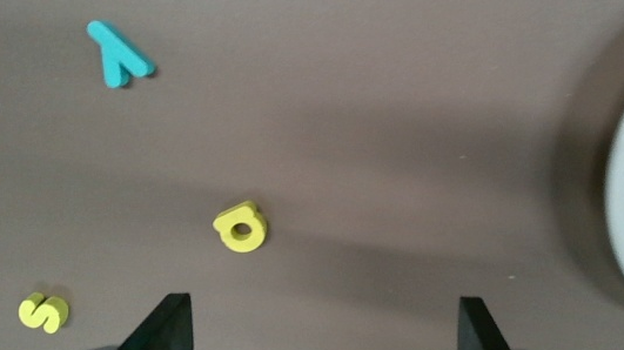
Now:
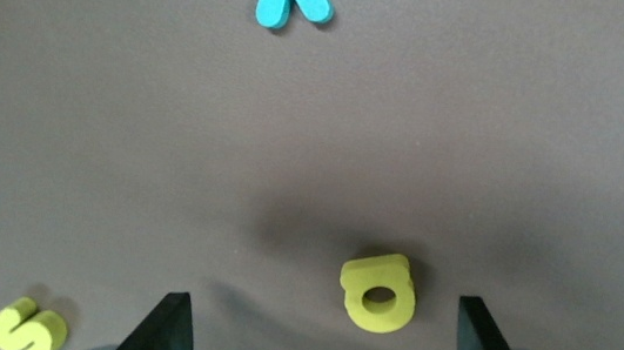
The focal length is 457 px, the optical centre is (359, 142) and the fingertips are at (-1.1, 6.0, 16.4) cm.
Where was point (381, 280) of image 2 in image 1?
[237, 219]
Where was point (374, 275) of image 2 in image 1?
[233, 217]
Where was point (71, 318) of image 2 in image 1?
[68, 297]
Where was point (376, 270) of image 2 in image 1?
[233, 214]
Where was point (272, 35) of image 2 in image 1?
[121, 90]
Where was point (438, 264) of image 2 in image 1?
[273, 199]
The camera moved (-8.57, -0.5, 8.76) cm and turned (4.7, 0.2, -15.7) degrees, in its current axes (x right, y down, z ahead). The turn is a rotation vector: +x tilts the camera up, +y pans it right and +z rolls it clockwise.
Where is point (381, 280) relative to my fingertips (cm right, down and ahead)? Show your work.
Match in image 1: (237, 219)
Lens distortion: small
Corrected for the turn = (237, 219) rotated by (-4.7, -0.2, 15.7) degrees = (212, 221)
Parallax in x = 212 − 381 = -169 px
Pixels from centre = 212 − 359 = -147 px
Depth = (focal length × move right − pixels from centre × move ahead) / parallax = (457 × (-8.57) − (-147) × 8.76) / (-169) = (-3916.49 − (-1287.72)) / (-169) = -2628.77 / (-169) = 15.6 cm
Right of the camera = (x − centre x) × depth / focal length = (381 − 359) × 15.6 / 457 = 0.8 cm
Down from the camera = (y − centre y) × depth / focal length = (280 − 142) × 15.6 / 457 = 4.7 cm
From the fingertips = (right, down, depth) − fingertips = (0.8, 4.7, 15.6) − (-1.1, 6.0, 16.4) = (1.9, -1.3, -0.8) cm
If I closed now, would that point be between the fingertips? maybe
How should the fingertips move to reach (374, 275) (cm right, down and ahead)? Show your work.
Match in image 1: (233, 217)
Lens distortion: small
Corrected for the turn = (233, 217) rotated by (-4.7, -0.2, 15.7) degrees = (209, 218)
Parallax in x = 209 − 374 = -165 px
Pixels from centre = 209 − 359 = -150 px
Depth = (focal length × move right − pixels from centre × move ahead) / parallax = (457 × (-8.57) − (-150) × 8.76) / (-165) = (-3916.49 − (-1314)) / (-165) = -2602.49 / (-165) = 15.8 cm
Right of the camera = (x − centre x) × depth / focal length = (374 − 359) × 15.8 / 457 = 0.5 cm
Down from the camera = (y − centre y) × depth / focal length = (275 − 142) × 15.8 / 457 = 4.6 cm
From the fingertips = (right, down, depth) − fingertips = (0.5, 4.6, 15.8) − (-1.1, 6.0, 16.4) = (1.6, -1.4, -0.6) cm
If I closed now, would that point be between the fingertips? maybe
